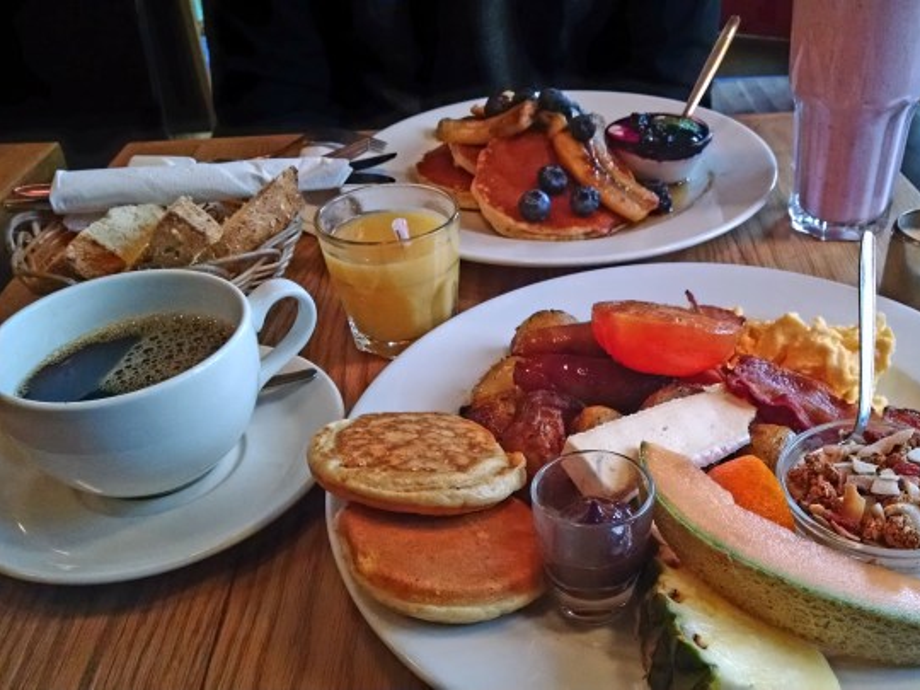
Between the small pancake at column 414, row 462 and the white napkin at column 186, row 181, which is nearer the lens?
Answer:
The small pancake
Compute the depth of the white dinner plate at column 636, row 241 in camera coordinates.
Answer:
686 millimeters
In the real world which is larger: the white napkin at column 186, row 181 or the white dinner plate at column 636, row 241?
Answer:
The white dinner plate
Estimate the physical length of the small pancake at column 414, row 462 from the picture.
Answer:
87 millimeters
